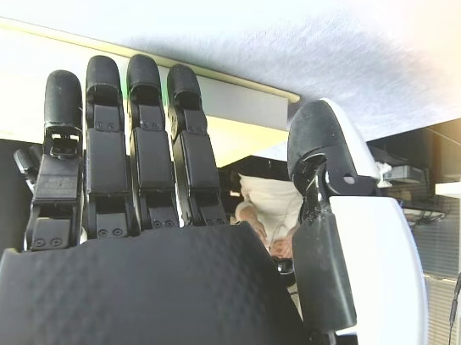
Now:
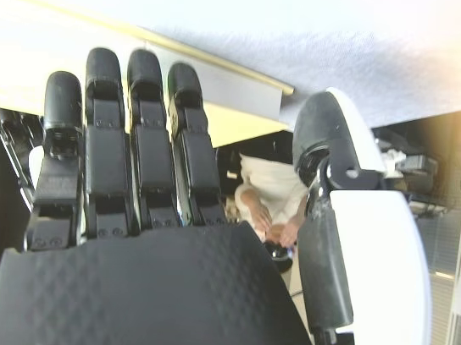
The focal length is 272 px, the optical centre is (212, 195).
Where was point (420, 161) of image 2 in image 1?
[405, 171]
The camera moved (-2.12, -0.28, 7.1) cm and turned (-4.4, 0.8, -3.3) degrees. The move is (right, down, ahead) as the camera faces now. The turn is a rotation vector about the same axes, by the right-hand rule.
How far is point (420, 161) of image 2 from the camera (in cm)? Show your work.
In image 1: (405, 171)
Lens distortion: too large to triangulate
Depth ≈ 99.6 cm
